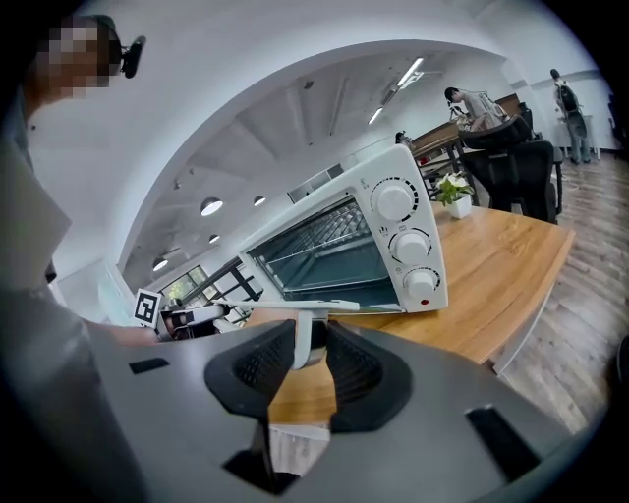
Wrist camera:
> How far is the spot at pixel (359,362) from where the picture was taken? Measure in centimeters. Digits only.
6.7
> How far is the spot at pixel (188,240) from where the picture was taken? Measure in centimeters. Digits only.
503.7
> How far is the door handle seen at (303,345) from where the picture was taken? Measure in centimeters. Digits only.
9.9
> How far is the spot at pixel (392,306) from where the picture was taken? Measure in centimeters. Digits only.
25.2
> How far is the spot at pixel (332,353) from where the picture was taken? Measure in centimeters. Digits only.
9.2
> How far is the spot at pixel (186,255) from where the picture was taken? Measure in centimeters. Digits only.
509.4
